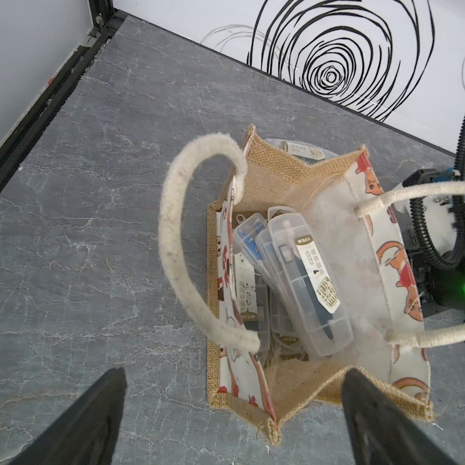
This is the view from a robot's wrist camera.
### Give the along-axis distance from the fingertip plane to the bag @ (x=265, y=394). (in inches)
1.6 in.

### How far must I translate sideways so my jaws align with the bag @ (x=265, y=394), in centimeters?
Right 1.9 cm.

